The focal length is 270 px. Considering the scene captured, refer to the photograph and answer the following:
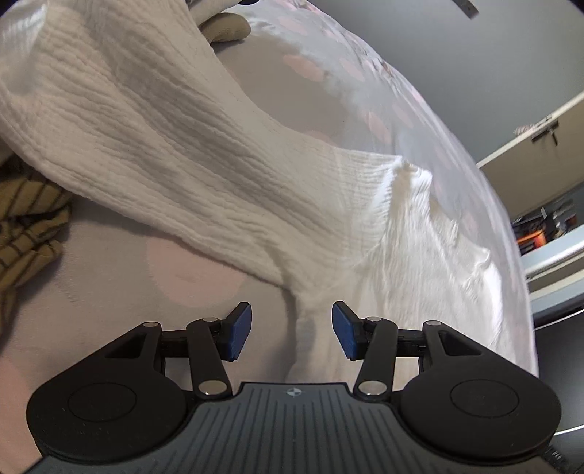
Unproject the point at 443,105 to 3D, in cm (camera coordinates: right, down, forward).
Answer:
(94.3, -85.6, 134.5)

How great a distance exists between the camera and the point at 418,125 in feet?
1.849

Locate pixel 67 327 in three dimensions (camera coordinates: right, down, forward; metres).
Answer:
(-0.126, 0.048, 0.106)

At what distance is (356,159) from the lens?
30.6cm

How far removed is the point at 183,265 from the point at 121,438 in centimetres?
13.0

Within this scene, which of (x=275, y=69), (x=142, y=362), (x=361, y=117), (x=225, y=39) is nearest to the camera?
(x=142, y=362)

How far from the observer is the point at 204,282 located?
0.539 ft

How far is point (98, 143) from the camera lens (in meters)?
0.113

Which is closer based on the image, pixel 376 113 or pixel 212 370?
pixel 212 370

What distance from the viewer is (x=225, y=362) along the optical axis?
0.152m

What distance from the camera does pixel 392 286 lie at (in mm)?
259

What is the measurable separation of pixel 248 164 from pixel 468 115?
5.897 feet

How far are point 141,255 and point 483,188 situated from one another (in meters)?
1.012

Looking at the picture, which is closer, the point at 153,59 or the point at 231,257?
the point at 153,59

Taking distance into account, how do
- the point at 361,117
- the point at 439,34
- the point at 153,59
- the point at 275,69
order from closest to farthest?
1. the point at 153,59
2. the point at 275,69
3. the point at 361,117
4. the point at 439,34

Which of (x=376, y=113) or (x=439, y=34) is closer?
(x=376, y=113)

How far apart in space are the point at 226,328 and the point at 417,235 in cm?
29.3

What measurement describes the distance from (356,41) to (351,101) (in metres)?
0.478

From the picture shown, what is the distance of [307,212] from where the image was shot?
0.202 m

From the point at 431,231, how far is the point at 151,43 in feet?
1.255

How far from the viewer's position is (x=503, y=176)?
1.430 metres

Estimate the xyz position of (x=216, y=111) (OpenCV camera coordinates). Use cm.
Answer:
(-4.3, -7.4, 13.6)

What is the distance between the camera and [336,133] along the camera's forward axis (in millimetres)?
317
